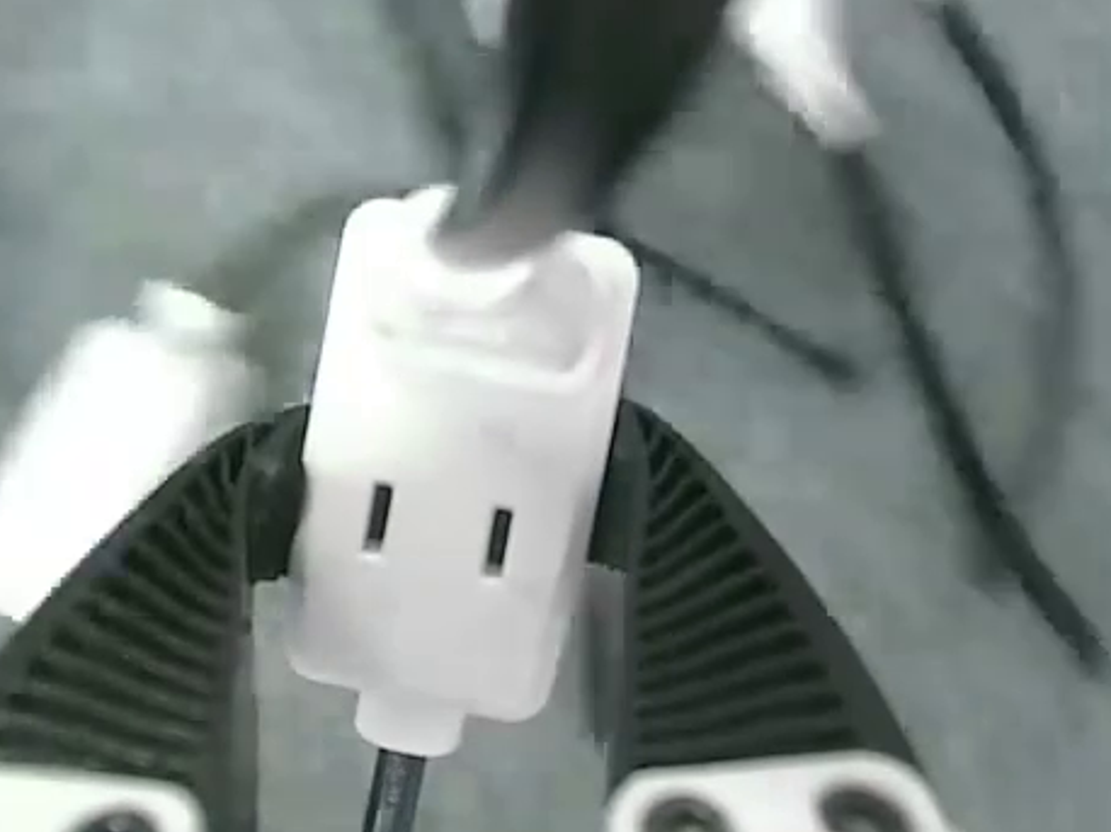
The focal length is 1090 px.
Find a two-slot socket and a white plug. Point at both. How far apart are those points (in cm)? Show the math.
Two-slot socket: pixel (503, 520), depth ≈ 11.9 cm
White plug: pixel (464, 399), depth ≈ 11.9 cm
Difference in the image plane ≈ 1.4 cm
Depth difference = 11.9 - 11.9 = 0.0 cm
Distance = √(difference in the image plane² + depth difference²) = √(1.4² + 0.0²) = 1.4 cm
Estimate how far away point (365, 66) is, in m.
0.19
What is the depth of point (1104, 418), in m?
0.20
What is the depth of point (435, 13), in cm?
18.6
